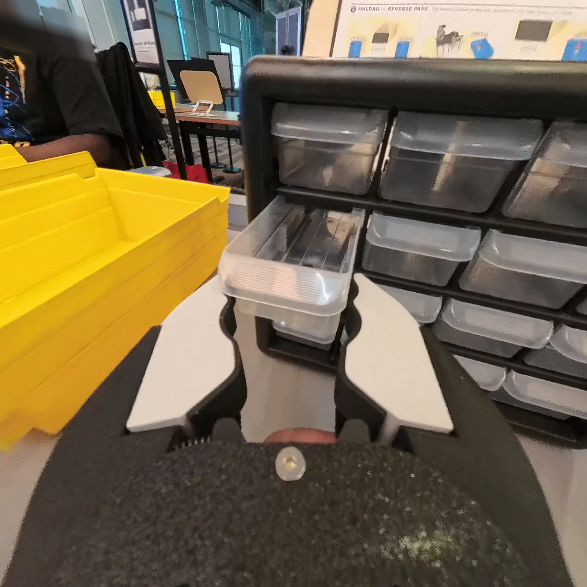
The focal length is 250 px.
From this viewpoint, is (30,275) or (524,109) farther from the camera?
(30,275)

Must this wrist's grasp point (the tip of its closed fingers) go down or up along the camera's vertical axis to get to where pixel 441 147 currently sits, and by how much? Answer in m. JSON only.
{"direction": "up", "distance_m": 0.052}

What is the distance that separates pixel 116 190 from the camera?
0.361 m

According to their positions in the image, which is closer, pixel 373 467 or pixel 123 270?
pixel 373 467

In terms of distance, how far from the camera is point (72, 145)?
29.85 inches

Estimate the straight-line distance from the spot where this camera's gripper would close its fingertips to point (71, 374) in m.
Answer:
0.174

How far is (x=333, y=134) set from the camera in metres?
0.114

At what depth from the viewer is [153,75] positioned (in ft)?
8.311

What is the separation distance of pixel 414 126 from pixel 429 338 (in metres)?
0.091

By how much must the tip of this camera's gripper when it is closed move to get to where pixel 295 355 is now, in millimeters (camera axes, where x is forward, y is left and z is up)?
(80, -3, -66)

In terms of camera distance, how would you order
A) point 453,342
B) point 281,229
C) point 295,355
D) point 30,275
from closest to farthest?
point 281,229 < point 453,342 < point 295,355 < point 30,275

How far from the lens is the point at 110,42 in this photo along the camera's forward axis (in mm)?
4306

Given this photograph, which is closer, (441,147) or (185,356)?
(185,356)

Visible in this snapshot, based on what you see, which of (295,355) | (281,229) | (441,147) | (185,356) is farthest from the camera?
(295,355)

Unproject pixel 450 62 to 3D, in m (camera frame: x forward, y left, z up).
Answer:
(0.093, -0.059, 0.087)

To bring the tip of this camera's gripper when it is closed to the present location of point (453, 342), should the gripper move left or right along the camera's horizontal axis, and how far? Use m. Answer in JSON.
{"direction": "right", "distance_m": 0.116}

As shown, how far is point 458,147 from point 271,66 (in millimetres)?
87

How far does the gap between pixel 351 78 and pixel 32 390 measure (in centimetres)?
24.2

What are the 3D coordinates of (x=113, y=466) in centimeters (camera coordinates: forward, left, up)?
(5.2, 3.8, -3.7)

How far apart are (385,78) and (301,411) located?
0.213m

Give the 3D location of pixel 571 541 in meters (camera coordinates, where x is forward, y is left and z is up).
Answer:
(0.150, -0.169, -0.151)

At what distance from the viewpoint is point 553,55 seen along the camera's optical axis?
0.259m

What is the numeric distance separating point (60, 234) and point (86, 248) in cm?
3.6

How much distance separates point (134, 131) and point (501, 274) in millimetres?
1369

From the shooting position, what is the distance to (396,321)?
0.092 meters

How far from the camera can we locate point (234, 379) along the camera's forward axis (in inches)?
2.77

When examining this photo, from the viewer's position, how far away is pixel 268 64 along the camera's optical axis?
0.107 metres
